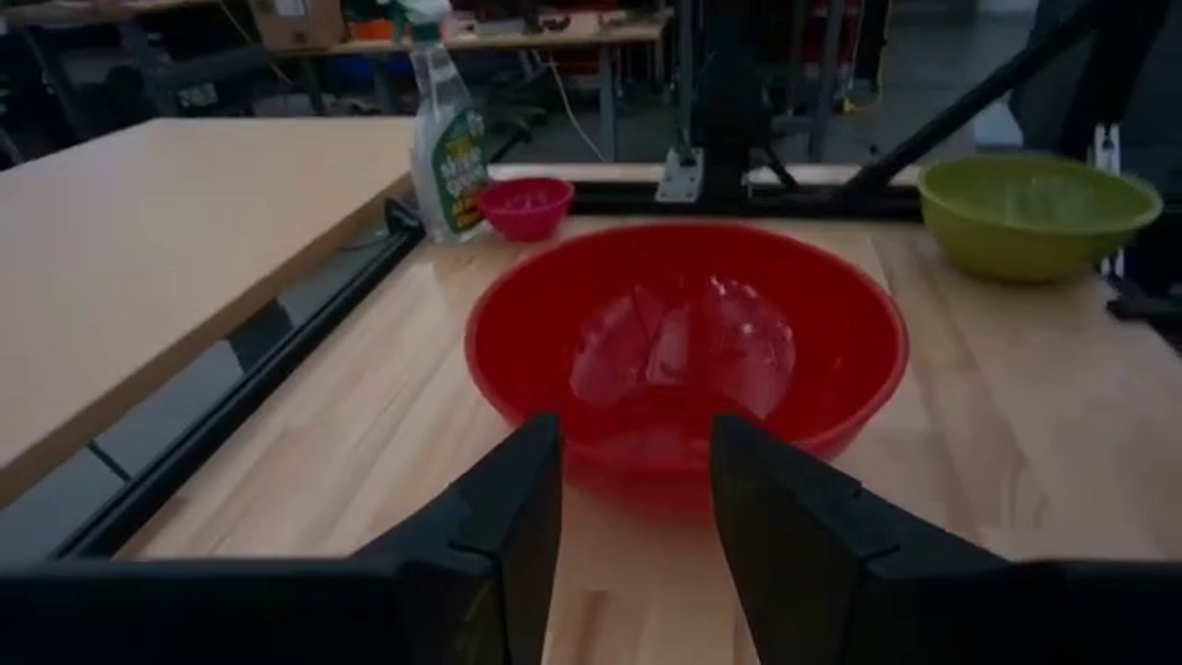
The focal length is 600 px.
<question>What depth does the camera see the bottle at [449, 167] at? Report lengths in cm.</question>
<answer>68.5</answer>
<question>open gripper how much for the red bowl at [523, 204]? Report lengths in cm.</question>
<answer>10.4</answer>
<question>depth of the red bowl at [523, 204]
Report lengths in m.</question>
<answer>0.738</answer>
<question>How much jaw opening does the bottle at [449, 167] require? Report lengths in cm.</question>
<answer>8.1</answer>
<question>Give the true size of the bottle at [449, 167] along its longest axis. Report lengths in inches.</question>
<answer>8.1</answer>
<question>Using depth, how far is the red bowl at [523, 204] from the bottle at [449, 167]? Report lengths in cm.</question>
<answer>10.0</answer>
